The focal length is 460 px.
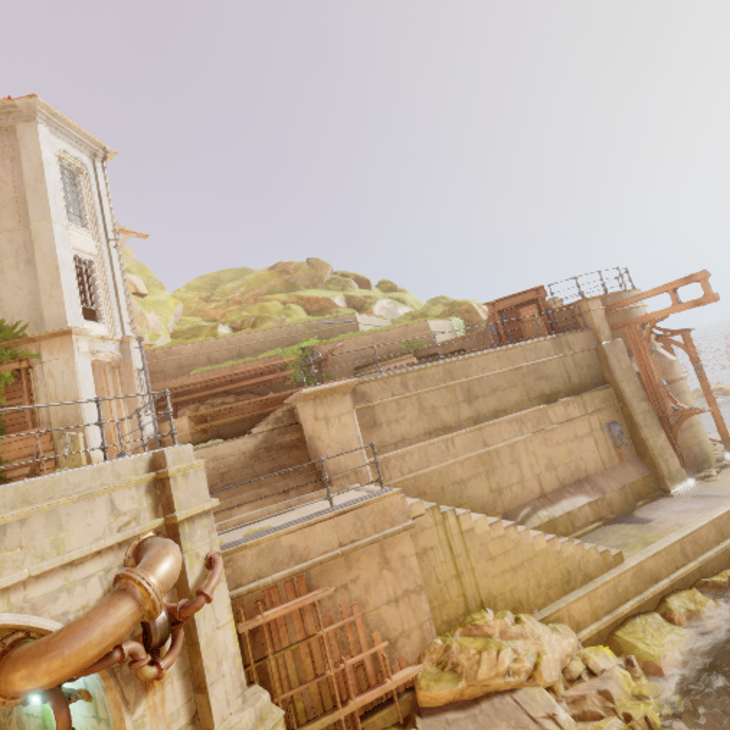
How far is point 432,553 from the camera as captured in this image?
9730 millimetres

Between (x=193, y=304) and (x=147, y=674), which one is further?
(x=193, y=304)

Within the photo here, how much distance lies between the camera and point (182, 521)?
716cm

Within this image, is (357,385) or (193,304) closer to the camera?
(357,385)

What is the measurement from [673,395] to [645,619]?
9.09 meters

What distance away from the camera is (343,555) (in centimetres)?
880

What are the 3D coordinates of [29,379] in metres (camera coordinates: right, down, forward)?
(-10.72, 0.44, 14.44)

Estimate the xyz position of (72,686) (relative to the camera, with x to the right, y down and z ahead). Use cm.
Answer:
(-407, 444, 661)

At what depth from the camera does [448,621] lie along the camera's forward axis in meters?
9.59

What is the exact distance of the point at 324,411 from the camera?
11.7 m

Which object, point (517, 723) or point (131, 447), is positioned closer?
point (517, 723)

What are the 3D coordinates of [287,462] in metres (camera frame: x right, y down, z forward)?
(-2.05, 2.53, 12.19)

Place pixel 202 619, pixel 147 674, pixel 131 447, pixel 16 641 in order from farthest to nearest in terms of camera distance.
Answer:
pixel 131 447
pixel 202 619
pixel 147 674
pixel 16 641

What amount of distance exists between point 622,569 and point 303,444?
27.4 feet

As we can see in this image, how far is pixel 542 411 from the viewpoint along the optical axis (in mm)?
15091

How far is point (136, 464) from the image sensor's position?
7.06 m

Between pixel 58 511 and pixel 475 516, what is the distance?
7956mm

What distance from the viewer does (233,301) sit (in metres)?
31.7

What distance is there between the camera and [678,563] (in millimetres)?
12192

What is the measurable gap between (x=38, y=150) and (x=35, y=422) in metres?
9.39

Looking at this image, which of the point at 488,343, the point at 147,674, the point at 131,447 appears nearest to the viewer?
the point at 147,674

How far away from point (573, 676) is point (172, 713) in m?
7.52

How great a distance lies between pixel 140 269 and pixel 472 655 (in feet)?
100.0
